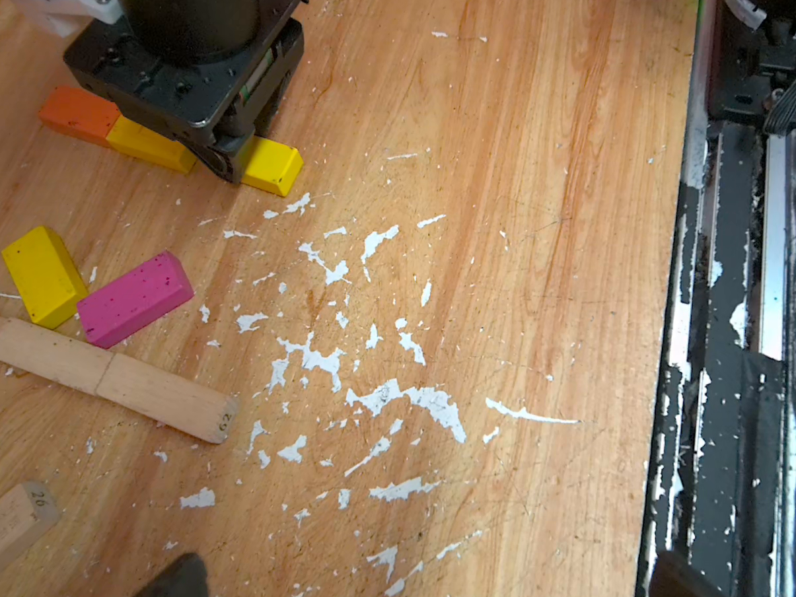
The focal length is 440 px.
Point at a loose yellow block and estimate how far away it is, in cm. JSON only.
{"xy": [43, 275], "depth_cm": 27.6}
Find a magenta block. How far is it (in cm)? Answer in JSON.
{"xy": [135, 296], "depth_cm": 26.6}
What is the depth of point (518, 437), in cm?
24.2
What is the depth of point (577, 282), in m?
0.268
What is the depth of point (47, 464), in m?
0.253
